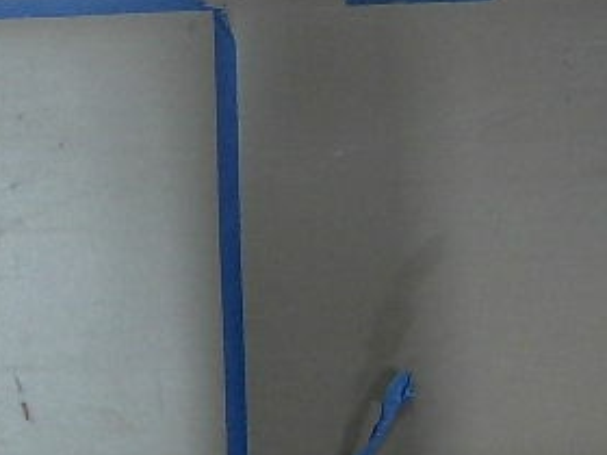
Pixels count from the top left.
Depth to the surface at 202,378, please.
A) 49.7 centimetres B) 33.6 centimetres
A
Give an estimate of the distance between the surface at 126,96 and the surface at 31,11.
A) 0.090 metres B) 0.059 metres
B
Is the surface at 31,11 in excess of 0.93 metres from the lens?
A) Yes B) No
B
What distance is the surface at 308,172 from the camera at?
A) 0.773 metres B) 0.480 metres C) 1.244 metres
B
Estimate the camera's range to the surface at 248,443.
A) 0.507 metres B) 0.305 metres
A
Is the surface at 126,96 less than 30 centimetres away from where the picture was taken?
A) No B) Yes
A
